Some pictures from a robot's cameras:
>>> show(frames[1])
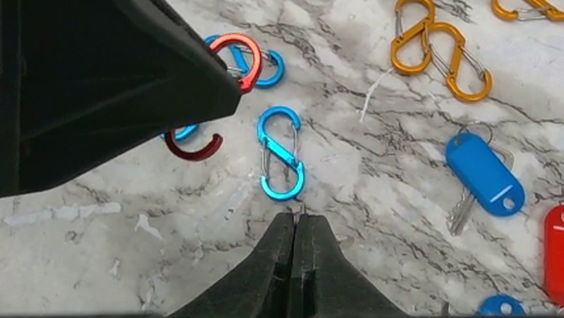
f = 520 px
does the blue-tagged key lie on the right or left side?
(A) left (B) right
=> (B)
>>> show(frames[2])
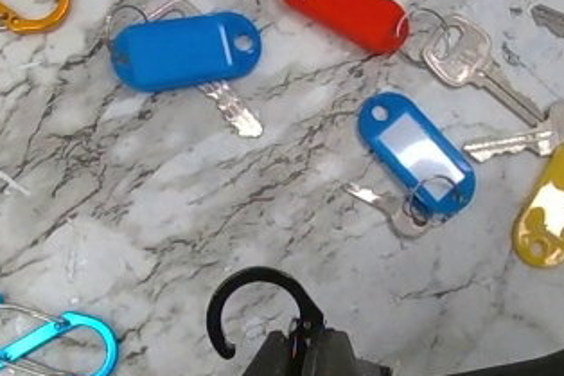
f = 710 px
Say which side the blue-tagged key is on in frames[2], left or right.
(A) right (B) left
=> (B)
